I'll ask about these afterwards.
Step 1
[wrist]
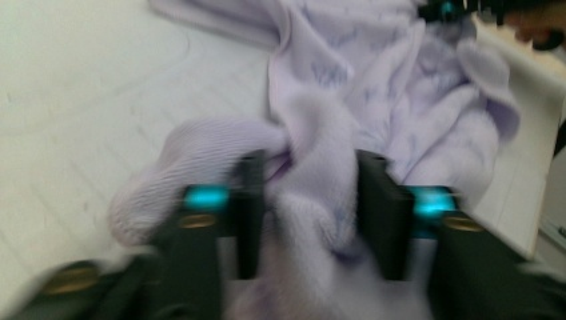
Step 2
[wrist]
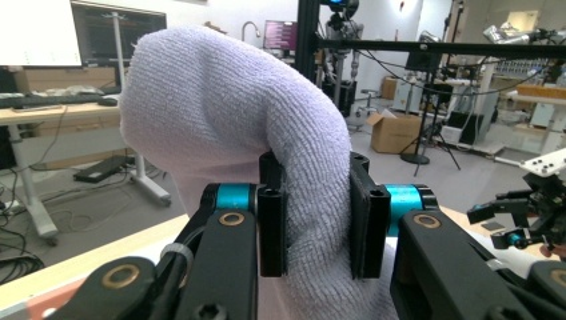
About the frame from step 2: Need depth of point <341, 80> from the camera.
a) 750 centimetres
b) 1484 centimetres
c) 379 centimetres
c)
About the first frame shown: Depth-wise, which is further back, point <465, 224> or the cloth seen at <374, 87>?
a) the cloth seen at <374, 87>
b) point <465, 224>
a)
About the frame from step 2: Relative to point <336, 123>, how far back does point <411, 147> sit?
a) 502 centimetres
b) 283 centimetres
b)
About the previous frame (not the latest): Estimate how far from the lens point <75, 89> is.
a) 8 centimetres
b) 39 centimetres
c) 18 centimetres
c)
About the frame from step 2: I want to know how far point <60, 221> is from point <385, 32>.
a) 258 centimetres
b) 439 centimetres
b)
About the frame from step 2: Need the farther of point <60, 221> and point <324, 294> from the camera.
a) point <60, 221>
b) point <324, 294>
a)
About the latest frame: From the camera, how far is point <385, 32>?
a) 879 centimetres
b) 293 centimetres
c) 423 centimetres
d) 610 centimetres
c)
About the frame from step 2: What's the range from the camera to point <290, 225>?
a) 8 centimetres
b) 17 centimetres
a)
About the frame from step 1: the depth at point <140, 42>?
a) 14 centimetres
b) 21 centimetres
b)
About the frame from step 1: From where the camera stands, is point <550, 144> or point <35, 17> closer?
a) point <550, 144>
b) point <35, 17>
b)
